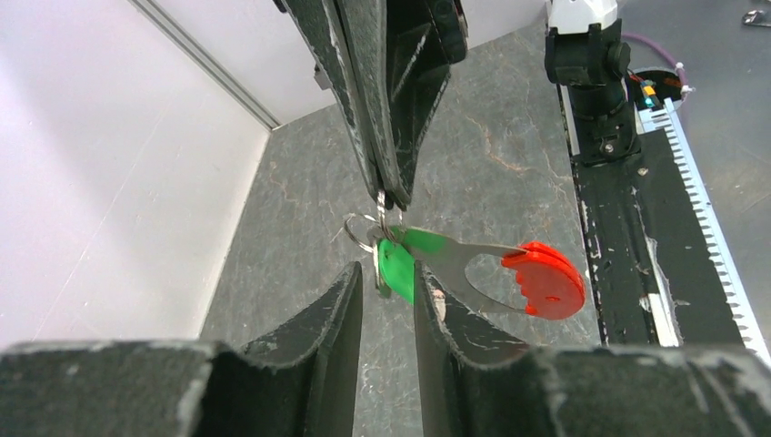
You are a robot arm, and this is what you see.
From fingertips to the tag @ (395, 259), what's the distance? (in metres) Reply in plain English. 0.007 meters, roughly.
